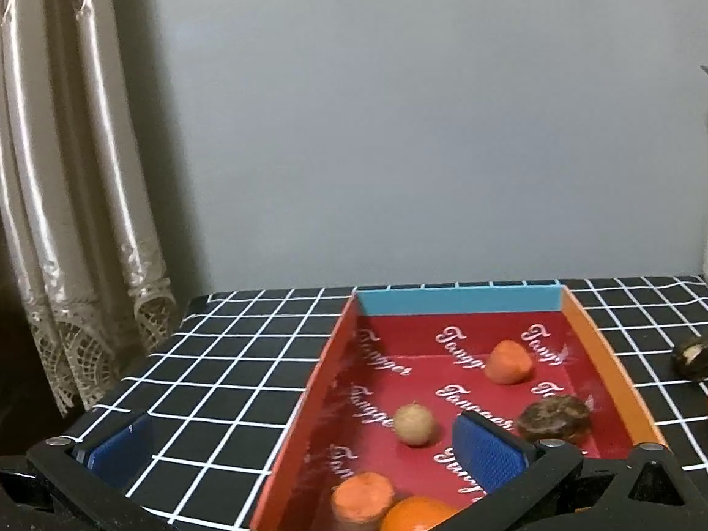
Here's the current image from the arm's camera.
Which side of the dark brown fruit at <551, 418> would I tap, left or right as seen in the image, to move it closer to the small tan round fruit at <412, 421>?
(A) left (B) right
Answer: B
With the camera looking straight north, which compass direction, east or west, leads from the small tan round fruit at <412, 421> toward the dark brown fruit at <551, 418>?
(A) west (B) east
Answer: B
